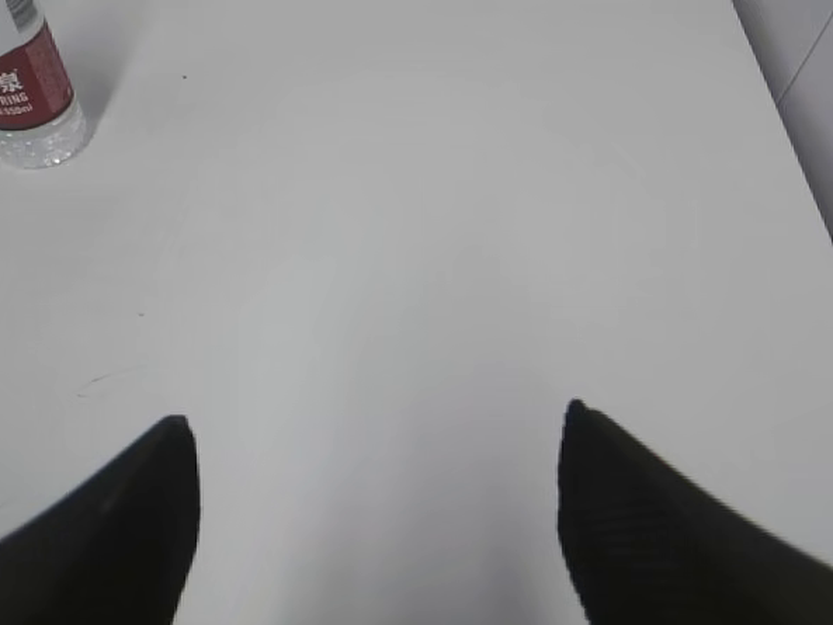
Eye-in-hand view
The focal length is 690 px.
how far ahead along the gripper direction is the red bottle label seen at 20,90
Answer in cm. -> 32.9
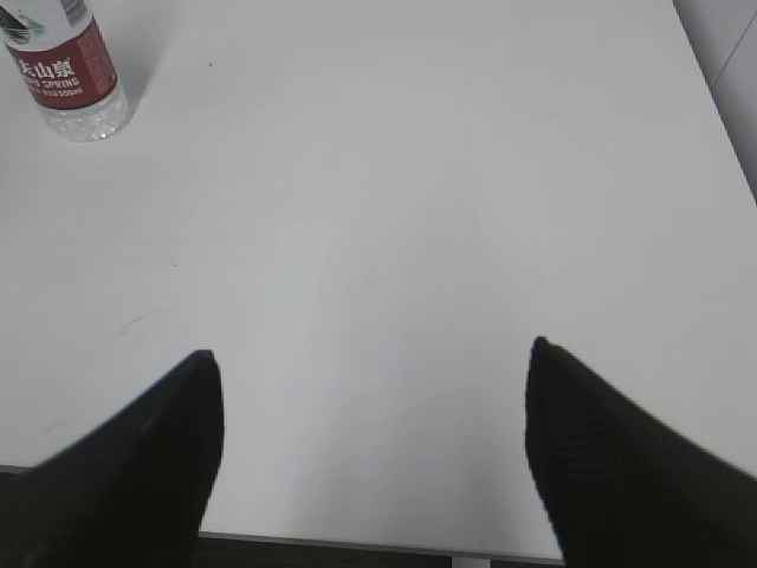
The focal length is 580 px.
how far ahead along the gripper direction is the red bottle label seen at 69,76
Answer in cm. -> 32.7
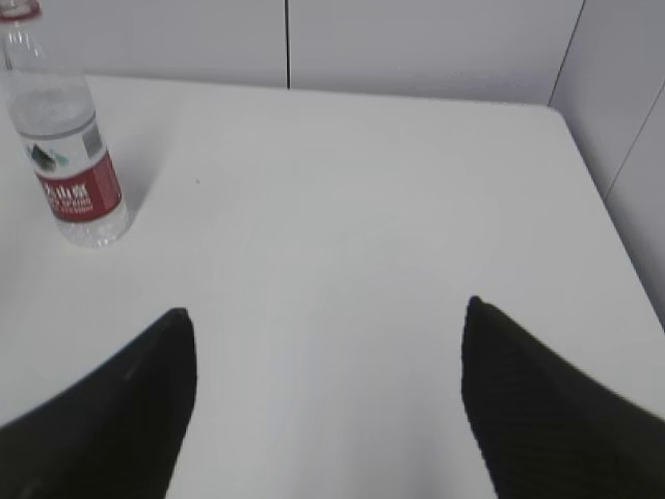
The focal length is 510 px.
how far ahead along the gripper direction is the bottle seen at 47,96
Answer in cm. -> 29.9
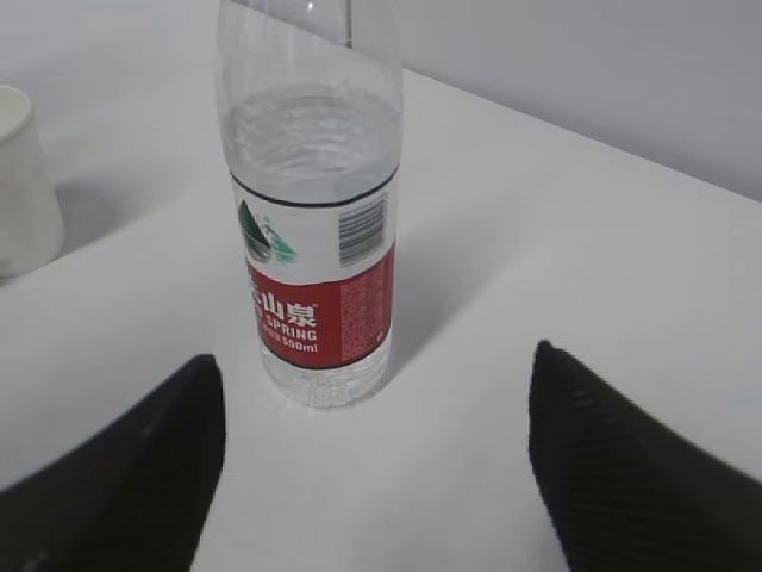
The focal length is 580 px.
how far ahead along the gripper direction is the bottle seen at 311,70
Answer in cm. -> 7.7
